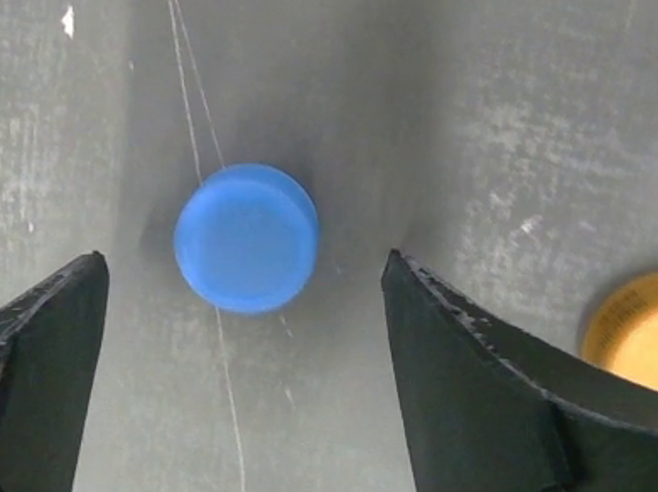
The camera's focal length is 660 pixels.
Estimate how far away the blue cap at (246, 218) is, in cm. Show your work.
Physical span ≈ 3.4 cm
Edges: (246, 164), (246, 312)
Apparent span = 312 - 164 = 148 px
Distance from the camera = focal length * physical span / apparent span = 660 * 3.4 / 148 = 15.2 cm
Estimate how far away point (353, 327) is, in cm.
16.2
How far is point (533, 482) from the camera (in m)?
0.071
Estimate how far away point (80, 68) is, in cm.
15.2
